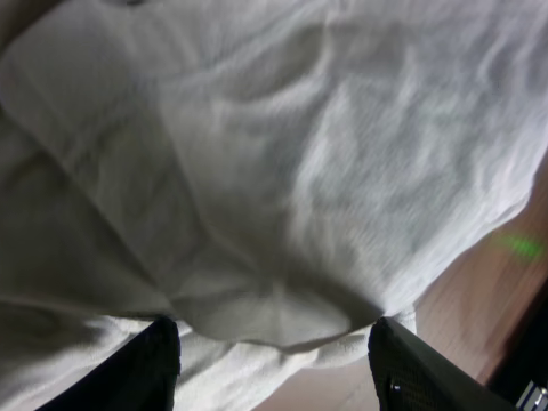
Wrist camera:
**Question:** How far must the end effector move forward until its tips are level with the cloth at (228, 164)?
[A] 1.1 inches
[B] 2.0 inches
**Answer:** B

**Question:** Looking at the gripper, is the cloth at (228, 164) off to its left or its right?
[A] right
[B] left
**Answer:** B

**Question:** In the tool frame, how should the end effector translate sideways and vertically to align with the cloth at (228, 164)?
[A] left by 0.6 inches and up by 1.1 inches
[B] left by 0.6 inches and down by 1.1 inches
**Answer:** A

